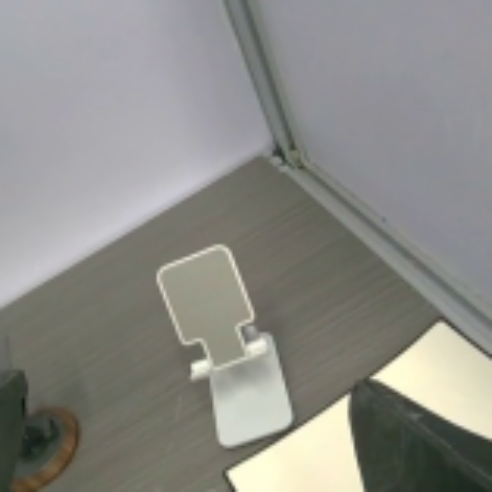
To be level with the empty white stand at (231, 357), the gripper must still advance twenty centimetres.
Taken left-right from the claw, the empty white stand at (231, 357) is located three centimetres to the right.
